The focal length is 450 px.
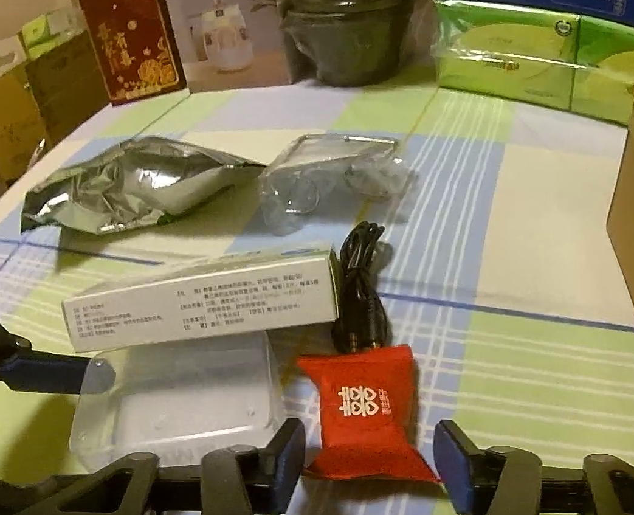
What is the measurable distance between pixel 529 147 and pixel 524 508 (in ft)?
1.017

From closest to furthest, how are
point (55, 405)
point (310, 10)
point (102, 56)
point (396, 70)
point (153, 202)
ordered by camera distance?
point (55, 405)
point (153, 202)
point (310, 10)
point (396, 70)
point (102, 56)

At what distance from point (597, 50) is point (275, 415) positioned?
0.372m

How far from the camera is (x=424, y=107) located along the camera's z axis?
38.5cm

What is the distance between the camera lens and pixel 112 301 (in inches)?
6.77

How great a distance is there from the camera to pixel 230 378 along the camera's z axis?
188mm

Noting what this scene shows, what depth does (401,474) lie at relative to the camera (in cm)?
13.8

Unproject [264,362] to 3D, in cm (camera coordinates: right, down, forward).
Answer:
(-2.3, 4.4, 18.9)

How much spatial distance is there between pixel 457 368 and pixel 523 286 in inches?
2.47

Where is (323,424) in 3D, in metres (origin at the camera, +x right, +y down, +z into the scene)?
(0.002, 0.058, 0.151)

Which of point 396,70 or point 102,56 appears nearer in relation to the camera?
point 396,70

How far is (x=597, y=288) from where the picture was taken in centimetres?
20.3

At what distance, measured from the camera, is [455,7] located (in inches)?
13.87

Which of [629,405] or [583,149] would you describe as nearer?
[629,405]

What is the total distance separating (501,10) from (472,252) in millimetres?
248

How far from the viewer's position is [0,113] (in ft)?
3.067

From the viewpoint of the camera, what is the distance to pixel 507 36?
13.49 inches

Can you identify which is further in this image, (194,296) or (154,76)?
(154,76)

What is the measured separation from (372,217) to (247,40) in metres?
0.297

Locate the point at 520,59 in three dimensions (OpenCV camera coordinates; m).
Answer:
(0.173, -0.182, 0.349)

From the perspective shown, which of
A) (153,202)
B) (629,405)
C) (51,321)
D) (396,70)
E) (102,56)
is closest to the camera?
(629,405)

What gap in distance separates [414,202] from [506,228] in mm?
60

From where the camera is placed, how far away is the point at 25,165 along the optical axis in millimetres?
1016
